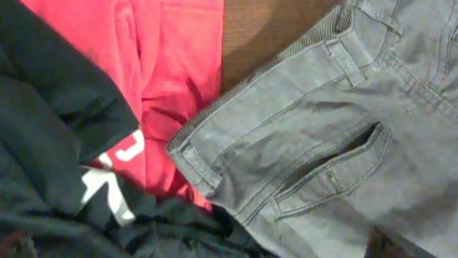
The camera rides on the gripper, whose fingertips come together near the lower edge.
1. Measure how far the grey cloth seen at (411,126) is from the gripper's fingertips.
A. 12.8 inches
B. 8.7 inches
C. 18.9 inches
A. 12.8 inches
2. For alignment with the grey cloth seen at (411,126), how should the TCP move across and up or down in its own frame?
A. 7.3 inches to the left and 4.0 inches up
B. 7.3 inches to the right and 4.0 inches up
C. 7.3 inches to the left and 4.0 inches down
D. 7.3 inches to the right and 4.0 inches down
D. 7.3 inches to the right and 4.0 inches down
